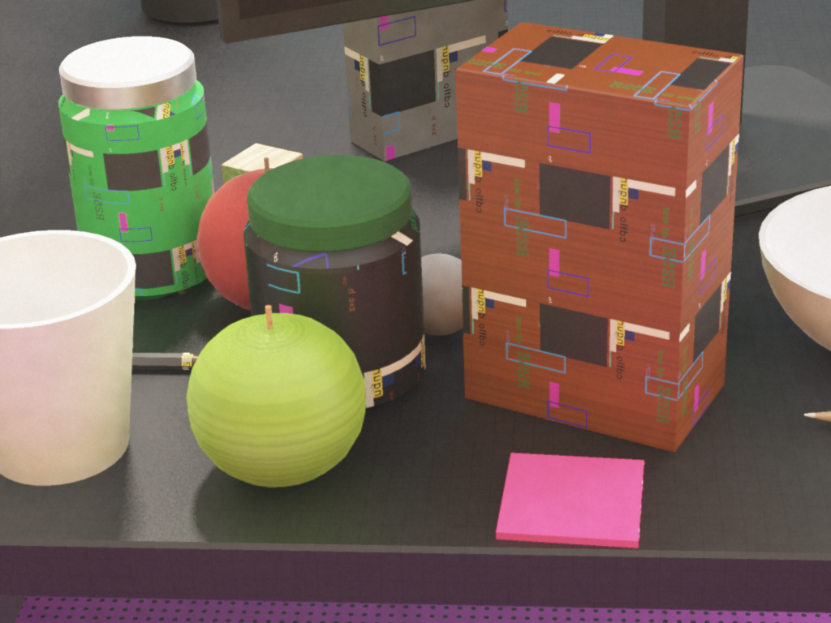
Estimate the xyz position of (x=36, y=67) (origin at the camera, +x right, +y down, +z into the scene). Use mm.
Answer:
(-263, -169, 1168)

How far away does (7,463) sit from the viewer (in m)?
0.724

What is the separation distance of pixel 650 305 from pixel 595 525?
94 millimetres

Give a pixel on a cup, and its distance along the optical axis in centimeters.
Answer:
[64,356], 68.7 centimeters

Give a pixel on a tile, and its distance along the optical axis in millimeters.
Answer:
(572, 500), 695 millimeters

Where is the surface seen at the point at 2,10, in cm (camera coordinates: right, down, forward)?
(-31.3, -22.7, 127.6)

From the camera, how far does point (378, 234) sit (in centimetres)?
72.6

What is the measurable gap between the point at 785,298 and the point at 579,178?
5.35 inches

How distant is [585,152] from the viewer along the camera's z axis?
681mm

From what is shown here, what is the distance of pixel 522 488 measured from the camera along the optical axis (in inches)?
27.72

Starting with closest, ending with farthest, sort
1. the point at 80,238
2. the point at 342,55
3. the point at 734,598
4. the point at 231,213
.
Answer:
1. the point at 734,598
2. the point at 80,238
3. the point at 231,213
4. the point at 342,55

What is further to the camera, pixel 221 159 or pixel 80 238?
pixel 221 159

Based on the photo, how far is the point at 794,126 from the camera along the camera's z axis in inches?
39.55

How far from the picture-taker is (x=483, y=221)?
28.43 inches

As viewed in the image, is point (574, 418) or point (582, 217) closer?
point (582, 217)

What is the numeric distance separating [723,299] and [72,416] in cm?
28.6

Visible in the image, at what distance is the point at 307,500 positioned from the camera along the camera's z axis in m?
0.709

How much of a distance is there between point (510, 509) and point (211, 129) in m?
0.450

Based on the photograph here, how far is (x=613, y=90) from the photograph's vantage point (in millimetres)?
666
